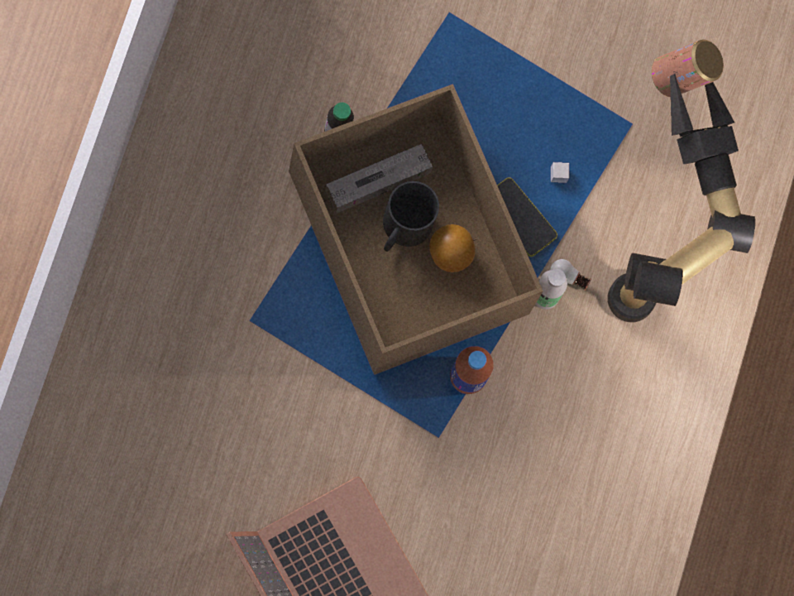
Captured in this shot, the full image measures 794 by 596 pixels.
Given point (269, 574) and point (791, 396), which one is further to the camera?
point (791, 396)

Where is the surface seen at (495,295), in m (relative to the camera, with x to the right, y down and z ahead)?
(0.174, -0.004, 4.851)

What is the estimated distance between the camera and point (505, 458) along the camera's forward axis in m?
4.79

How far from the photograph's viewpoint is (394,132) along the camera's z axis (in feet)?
16.01

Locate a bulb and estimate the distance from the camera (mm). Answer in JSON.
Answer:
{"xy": [571, 273], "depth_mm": 4842}

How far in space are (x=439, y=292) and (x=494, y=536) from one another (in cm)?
44.5

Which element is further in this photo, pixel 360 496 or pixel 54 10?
pixel 54 10

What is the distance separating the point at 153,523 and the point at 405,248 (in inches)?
26.13

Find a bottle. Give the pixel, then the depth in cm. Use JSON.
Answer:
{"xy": [552, 288], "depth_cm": 475.1}

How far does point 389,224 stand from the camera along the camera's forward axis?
4802 millimetres

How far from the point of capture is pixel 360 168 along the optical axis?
4885 mm

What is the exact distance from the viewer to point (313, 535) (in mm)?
4710

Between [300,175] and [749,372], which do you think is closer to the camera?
[300,175]

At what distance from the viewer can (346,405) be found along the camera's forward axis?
15.693 ft

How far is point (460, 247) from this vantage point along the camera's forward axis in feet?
15.68

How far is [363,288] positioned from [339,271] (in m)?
0.10

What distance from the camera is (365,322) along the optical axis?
4688 mm

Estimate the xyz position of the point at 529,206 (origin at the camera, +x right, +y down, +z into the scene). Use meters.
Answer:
(0.238, -0.164, 4.892)

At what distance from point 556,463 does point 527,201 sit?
0.48 m
